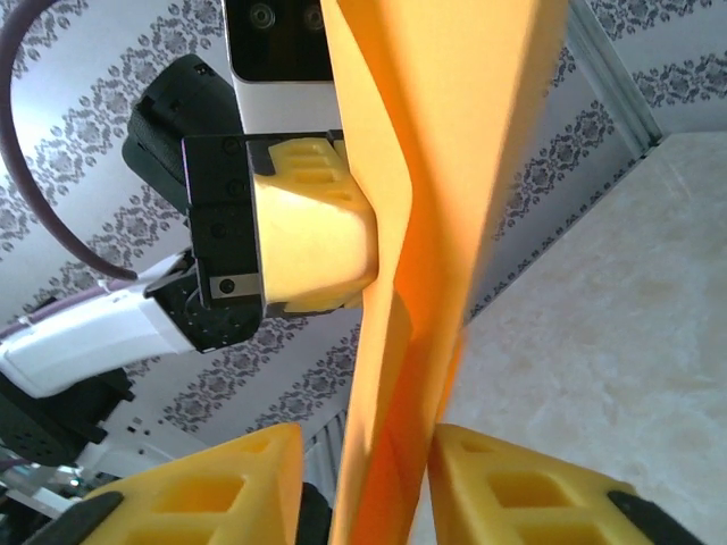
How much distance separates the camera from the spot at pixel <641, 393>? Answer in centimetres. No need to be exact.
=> Seen from the camera, the spot at pixel <641, 393> lies at a depth of 44 centimetres.
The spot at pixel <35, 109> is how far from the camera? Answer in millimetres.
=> The distance between the lens and the spot at pixel <35, 109> is 615 millimetres.
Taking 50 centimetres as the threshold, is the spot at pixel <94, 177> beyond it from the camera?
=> Yes
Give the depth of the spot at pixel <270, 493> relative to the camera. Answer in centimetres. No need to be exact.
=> The spot at pixel <270, 493> is at a depth of 6 centimetres.
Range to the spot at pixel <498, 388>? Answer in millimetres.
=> The spot at pixel <498, 388> appears at a camera distance of 586 millimetres.
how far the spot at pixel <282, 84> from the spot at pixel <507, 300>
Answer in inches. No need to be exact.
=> From the spot at pixel <282, 84> to the spot at pixel <507, 300> it is 24 inches.
